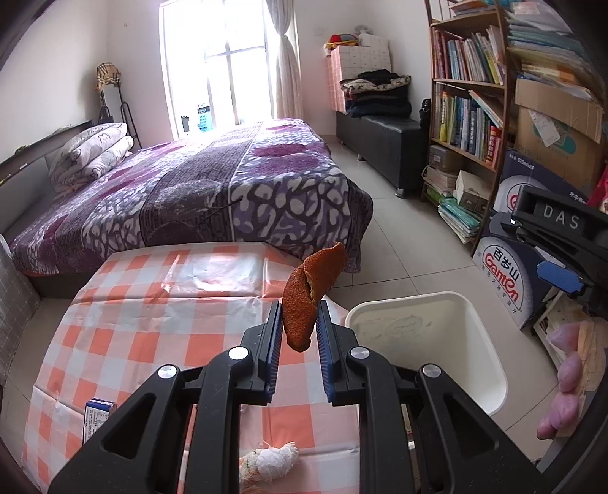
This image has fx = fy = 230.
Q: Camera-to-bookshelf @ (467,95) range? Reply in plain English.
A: I'd say 24.3in.
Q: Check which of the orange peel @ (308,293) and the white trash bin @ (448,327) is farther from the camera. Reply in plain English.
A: The farther one is the white trash bin.
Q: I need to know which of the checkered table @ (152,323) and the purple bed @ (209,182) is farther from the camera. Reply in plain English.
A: The purple bed is further.
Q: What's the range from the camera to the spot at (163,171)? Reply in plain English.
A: About 28.8in.
